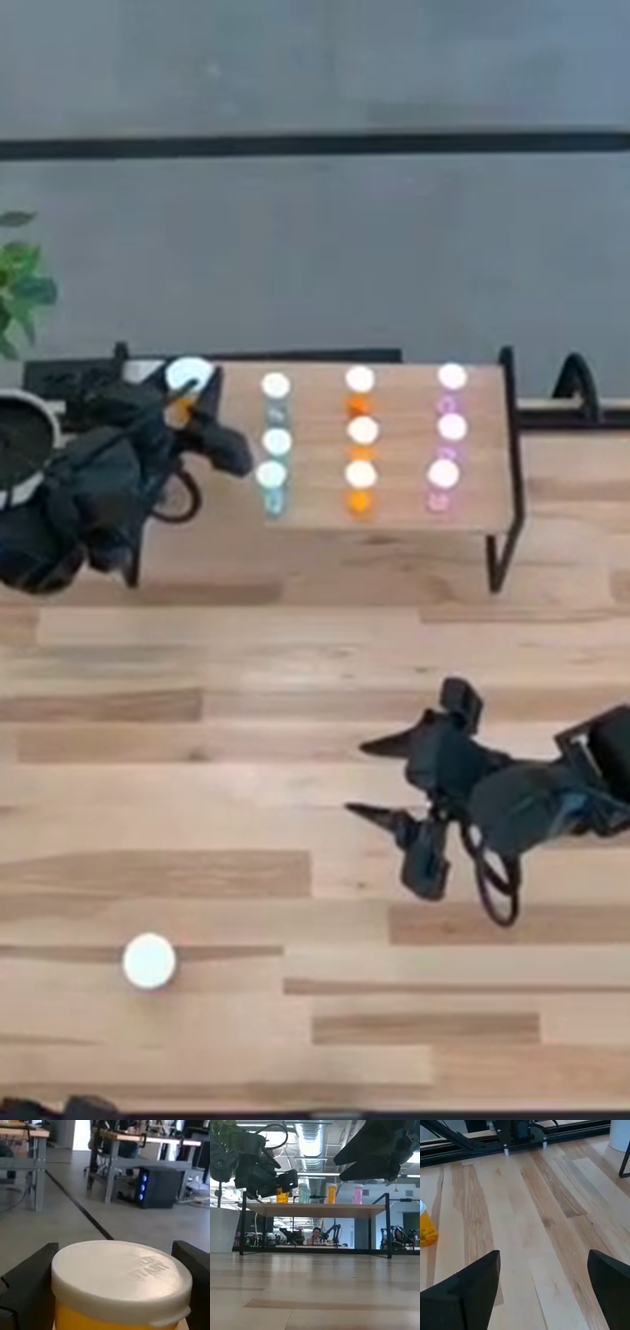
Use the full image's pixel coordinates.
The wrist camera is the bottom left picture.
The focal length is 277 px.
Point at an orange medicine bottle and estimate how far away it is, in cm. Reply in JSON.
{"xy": [120, 1307], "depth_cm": 6.7}
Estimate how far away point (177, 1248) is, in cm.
10.0
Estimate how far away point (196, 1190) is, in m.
3.75
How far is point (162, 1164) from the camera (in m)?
3.34
